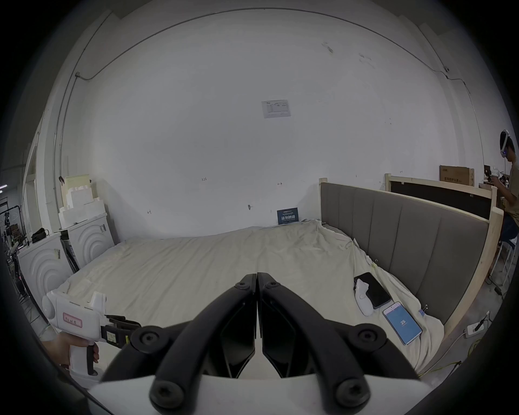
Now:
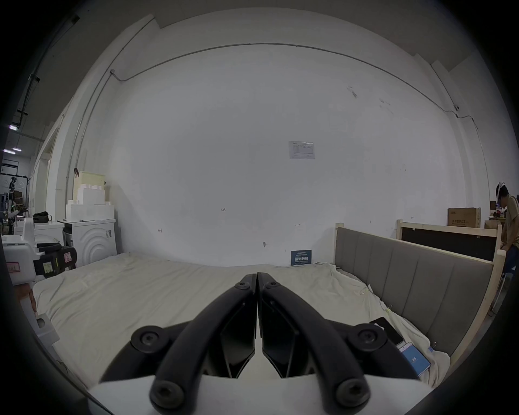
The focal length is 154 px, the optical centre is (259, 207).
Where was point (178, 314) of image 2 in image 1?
[169, 285]
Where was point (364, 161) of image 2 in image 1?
[344, 115]
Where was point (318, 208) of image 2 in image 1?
[299, 165]
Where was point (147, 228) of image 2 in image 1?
[137, 213]
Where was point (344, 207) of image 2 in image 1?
[326, 162]
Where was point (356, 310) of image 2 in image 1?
[340, 265]
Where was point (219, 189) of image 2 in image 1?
[198, 160]
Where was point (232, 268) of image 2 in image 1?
[221, 235]
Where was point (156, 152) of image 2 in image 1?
[132, 137]
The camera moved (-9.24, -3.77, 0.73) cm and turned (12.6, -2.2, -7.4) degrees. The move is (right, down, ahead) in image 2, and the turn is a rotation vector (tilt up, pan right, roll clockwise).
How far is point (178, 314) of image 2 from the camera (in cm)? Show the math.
Match in image 1: (169, 285)
Lens distortion: too large to triangulate
Depth ≈ 49.7 cm
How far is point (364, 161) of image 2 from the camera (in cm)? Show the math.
Match in image 1: (344, 115)
Lens distortion: too large to triangulate
Depth ≈ 122.3 cm
